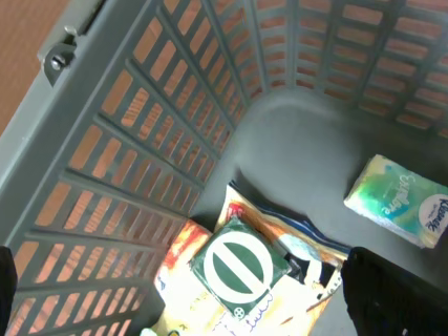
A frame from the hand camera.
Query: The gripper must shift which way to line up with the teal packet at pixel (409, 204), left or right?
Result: Right
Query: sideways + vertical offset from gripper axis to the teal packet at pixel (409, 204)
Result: 19.7 cm right; 9.5 cm down
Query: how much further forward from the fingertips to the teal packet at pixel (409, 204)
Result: 16.3 cm
